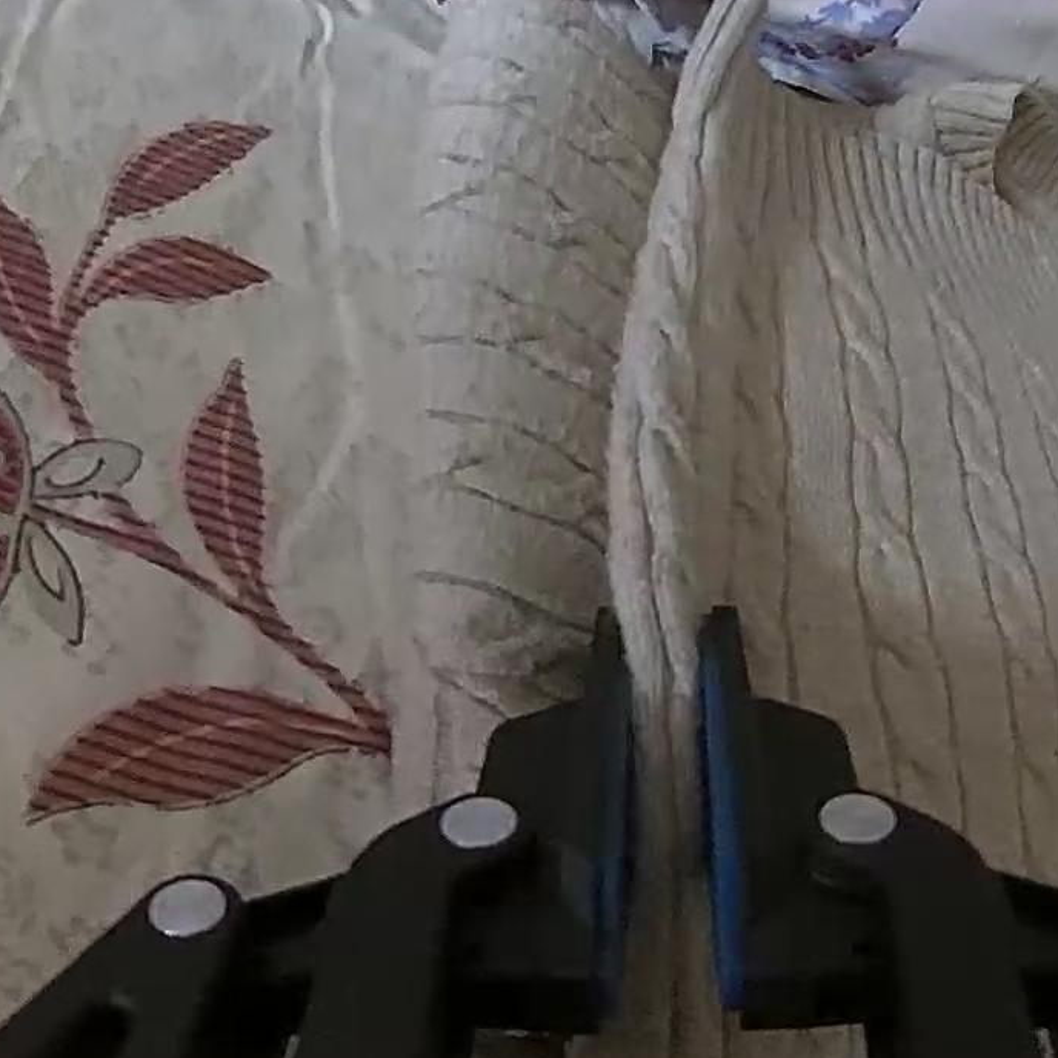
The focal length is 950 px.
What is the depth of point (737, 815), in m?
0.081
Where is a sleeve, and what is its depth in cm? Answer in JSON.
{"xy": [505, 268], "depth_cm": 14.8}
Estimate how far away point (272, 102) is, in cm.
16.4
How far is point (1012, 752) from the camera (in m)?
0.151
